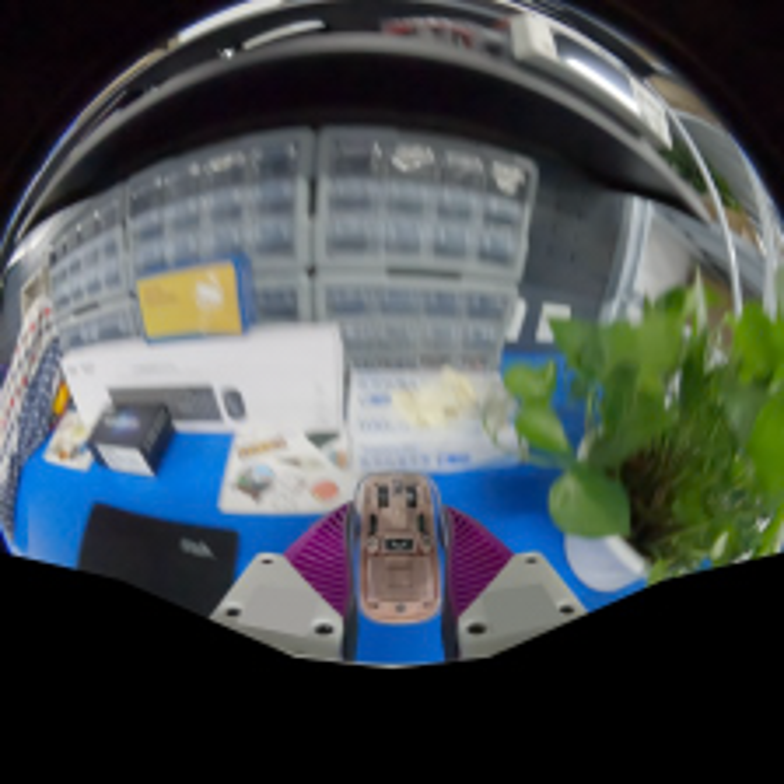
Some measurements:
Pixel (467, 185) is 32.5 centimetres above the tabletop.
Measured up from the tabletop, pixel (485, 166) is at 35.6 centimetres.
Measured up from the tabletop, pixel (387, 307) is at 15.1 centimetres.
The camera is 28.7 centimetres above the tabletop.
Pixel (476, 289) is 18.3 centimetres above the tabletop.
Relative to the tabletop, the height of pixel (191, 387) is 8.1 centimetres.
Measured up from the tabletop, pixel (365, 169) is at 33.1 centimetres.
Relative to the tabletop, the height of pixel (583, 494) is 14.7 centimetres.
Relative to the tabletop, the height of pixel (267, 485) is 0.0 centimetres.
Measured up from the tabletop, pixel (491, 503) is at 0.0 centimetres.
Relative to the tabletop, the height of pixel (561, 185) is 39.8 centimetres.
